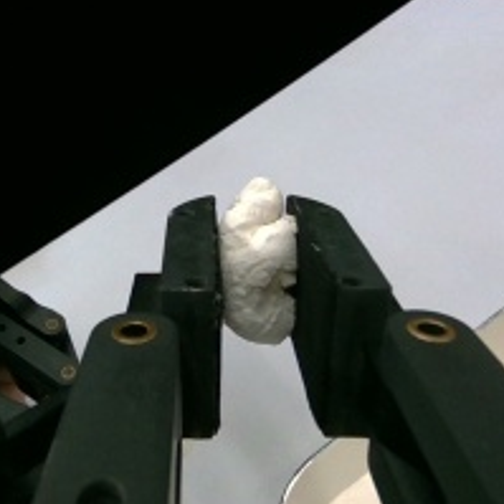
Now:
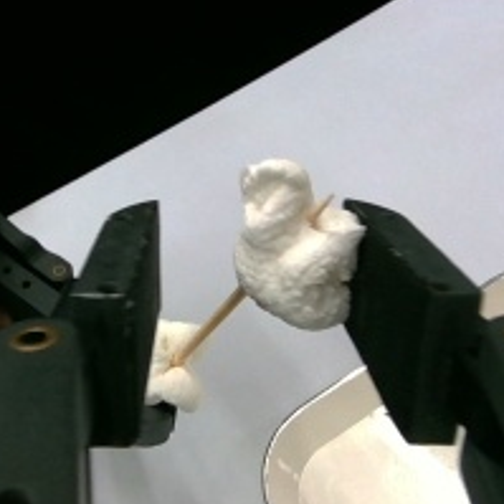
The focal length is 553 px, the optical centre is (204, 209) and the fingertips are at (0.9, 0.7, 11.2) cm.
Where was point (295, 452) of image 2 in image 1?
[309, 503]
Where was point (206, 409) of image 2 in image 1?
[223, 451]
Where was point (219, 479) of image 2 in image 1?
out of view
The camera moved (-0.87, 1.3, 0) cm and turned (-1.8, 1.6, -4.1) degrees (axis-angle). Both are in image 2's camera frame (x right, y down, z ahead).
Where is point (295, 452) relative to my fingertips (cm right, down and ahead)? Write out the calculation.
In image 1: (309, 503)
Lens distortion: small
With the camera's turn undone = (309, 503) rotated by (1.8, -1.6, 4.1) degrees = (271, 486)
Shift in y = 486 - 452 = 34 px
Pixels from centre = 486 - 209 = 277 px
Depth = (focal length * move down - pixels from centre * move ahead) / shift = (553 * 1.3 - 277 * 0) / 34 = (718.9 - 0) / 34 = 718.9 / 34 = 21.1 cm
Right of the camera = (x - centre x) * depth / focal length = (295 - 204) * 21.1 / 553 = 3.5 cm
Down from the camera = (y - centre y) * depth / focal length = (452 - 209) * 21.1 / 553 = 9.3 cm
Offset = (right, down, depth) - fingertips = (3.5, 9.3, 21.1) - (0.9, 0.7, 11.2) = (2.6, 8.6, 9.9) cm
Between the fingers? no
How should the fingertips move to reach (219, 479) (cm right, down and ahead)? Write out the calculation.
In image 1: out of view, so can't triangulate
Estimated depth ≈ 22.1 cm
Right of the camera = (x - centre x) * depth / focal length = (219 - 204) * 22.1 / 553 = 0.6 cm
Down from the camera = (y - centre y) * depth / focal length = (479 - 209) * 22.1 / 553 = 10.8 cm
Offset = (right, down, depth) - fingertips = (0.6, 10.8, 22.1) - (0.9, 0.7, 11.2) = (-0.3, 10.1, 10.9) cm
Between the fingers? no
